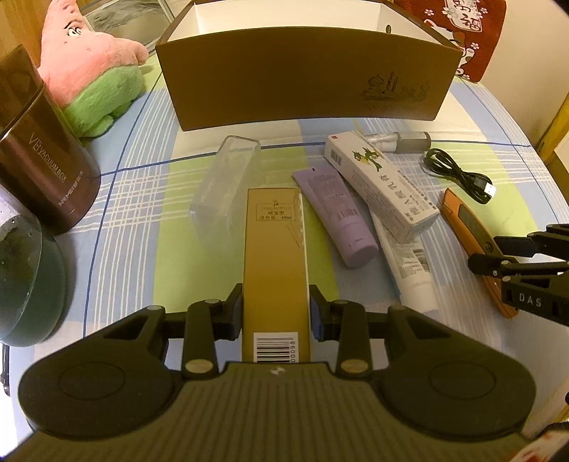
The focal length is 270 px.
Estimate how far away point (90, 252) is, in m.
0.216
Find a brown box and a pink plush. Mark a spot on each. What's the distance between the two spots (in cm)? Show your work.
Brown box: at (275, 284), depth: about 13.4 cm
Pink plush: at (88, 47), depth: about 20.8 cm
Offset in the image plane: about 34.6 cm
Depth offset = 20.8 - 13.4 = 7.4 cm
Straight-line distance = sqrt(offset in the image plane^2 + depth offset^2) = sqrt(34.6^2 + 7.4^2) = 35.4 cm
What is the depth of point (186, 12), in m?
0.279
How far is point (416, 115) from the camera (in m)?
0.298
